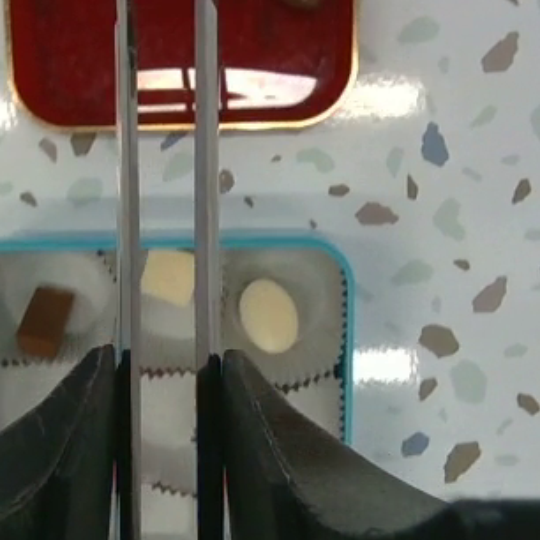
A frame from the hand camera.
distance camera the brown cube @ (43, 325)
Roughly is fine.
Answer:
14 inches.
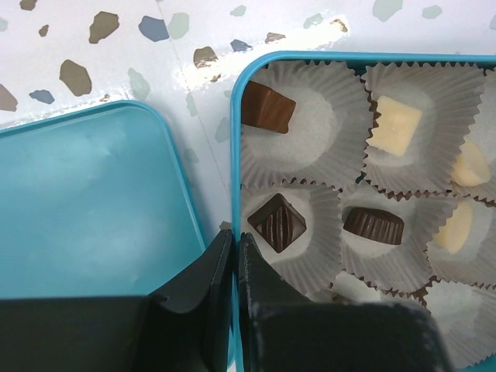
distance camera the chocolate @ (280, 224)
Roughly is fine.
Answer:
7 inches.
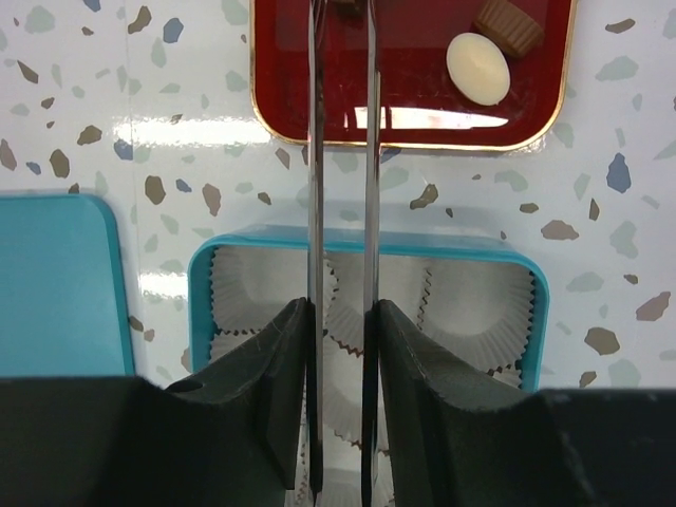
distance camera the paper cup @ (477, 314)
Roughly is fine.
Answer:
10 inches.
